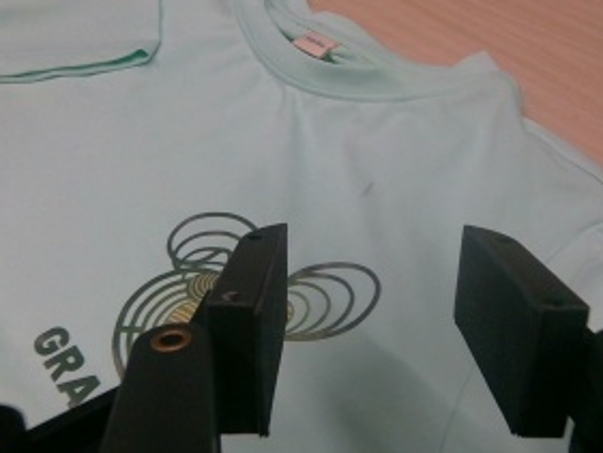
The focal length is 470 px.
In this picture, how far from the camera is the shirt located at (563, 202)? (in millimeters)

~155 mm

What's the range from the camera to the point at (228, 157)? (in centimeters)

~17.5 cm

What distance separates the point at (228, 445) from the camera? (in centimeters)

~11.8 cm

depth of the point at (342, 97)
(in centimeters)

~19.0 cm

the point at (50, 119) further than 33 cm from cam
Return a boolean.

False

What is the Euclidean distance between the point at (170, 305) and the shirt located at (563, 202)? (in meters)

~0.133 m

